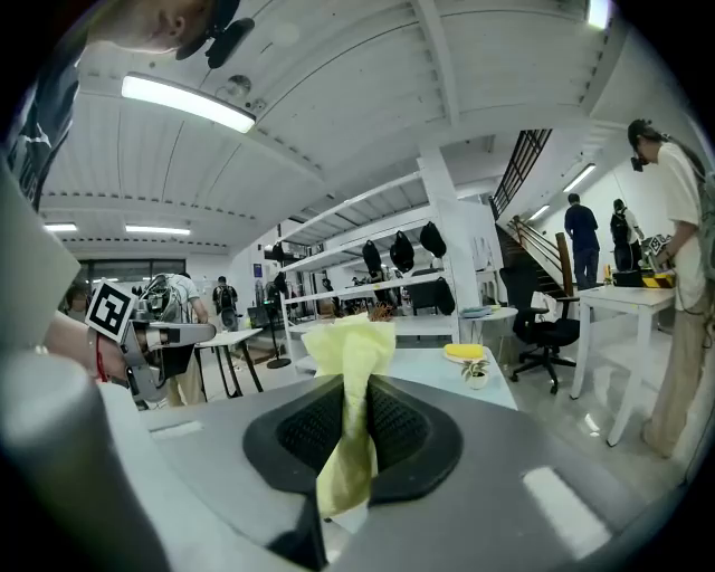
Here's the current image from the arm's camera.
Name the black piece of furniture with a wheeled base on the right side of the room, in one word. Chair
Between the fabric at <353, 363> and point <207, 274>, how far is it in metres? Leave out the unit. 5.15
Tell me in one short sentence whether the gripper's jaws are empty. No, the jaws are holding a pale yellow cloth-like item.
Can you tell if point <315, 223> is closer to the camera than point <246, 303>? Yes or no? Yes.
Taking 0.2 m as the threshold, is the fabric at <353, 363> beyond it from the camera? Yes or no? No.
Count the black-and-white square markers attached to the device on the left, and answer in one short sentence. There is one black-and-white square marker on it.
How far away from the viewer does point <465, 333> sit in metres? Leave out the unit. 1.24
